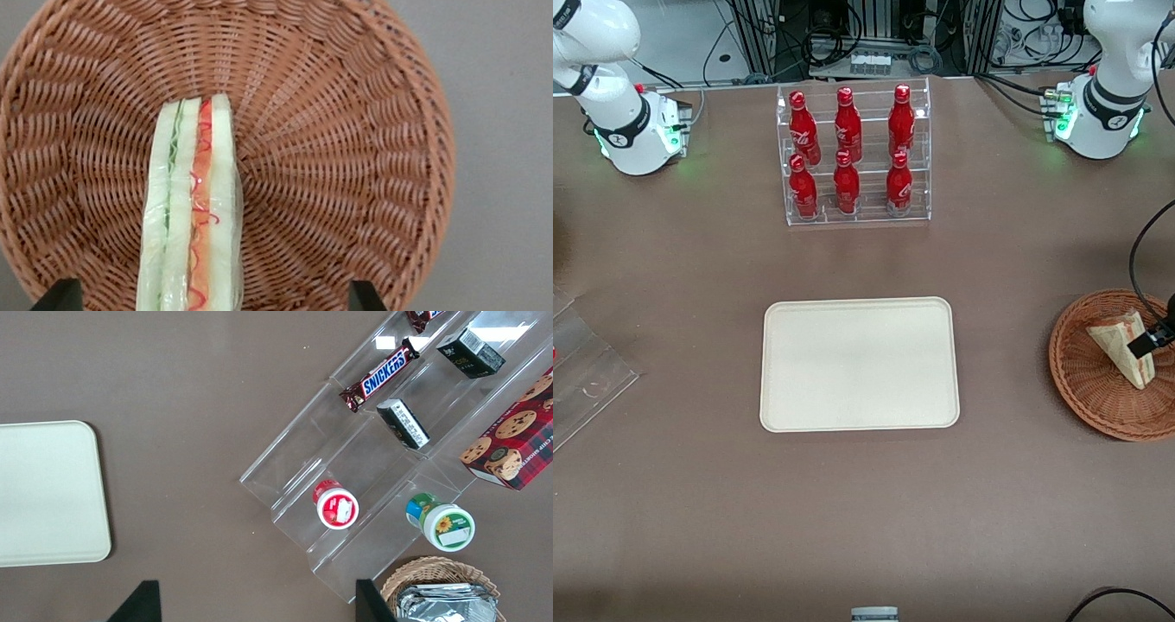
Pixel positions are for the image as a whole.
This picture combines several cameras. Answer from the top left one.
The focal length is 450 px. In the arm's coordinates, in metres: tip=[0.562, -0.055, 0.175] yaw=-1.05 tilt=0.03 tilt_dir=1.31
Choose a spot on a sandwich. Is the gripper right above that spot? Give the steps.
Sandwich: at (190, 229)
Going straight down, the gripper lands at: (232, 214)
Error right in the picture ≈ -0.022 m
Error up in the picture ≈ -0.005 m
Picture right, in the arm's axes = (cos(yaw), sin(yaw)) = (cos(-1.05), sin(-1.05)) = (0.498, -0.867)
Picture up, in the arm's axes = (-sin(yaw), cos(yaw)) = (0.867, 0.498)
Move = error right · picture right + error up · picture up = -0.022 · (0.498, -0.867) + (-0.005) · (0.867, 0.498) = (-0.015, 0.017) m
New position = tip + move = (0.562, -0.055) + (-0.015, 0.017) = (0.547, -0.038) m
Distance to move = √((-0.015)² + 0.017²) = 0.023 m
Lined up (within 0.02 m)? 0.023 ≥ 0.02, so no
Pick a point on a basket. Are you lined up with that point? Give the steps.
Basket: at (342, 148)
Going straight down, the gripper lands at: (232, 214)
Error right in the picture ≈ 0.072 m
Error up in the picture ≈ 0.025 m
Picture right, in the arm's axes = (cos(yaw), sin(yaw)) = (cos(-1.05), sin(-1.05)) = (0.498, -0.867)
Picture up, in the arm's axes = (-sin(yaw), cos(yaw)) = (0.867, 0.498)
Move = error right · picture right + error up · picture up = 0.072 · (0.498, -0.867) + 0.025 · (0.867, 0.498) = (0.058, -0.050) m
New position = tip + move = (0.562, -0.055) + (0.058, -0.050) = (0.620, -0.105) m
Distance to move = √(0.058² + (-0.050)²) = 0.077 m
Lined up (within 0.02 m)? 0.077 ≥ 0.02, so no
